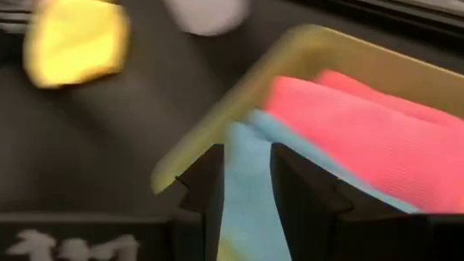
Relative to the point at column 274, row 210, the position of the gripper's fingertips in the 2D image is higher.
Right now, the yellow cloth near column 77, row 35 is 44.9 cm from the gripper tips.
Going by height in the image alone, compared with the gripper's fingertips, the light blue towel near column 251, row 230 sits lower.
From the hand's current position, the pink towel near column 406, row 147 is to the right.
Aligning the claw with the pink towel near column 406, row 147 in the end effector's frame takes 11.0 cm right and 3.2 cm down.
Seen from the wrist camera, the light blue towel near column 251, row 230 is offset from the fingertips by 1.0 cm right.
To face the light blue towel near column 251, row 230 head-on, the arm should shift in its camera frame down.
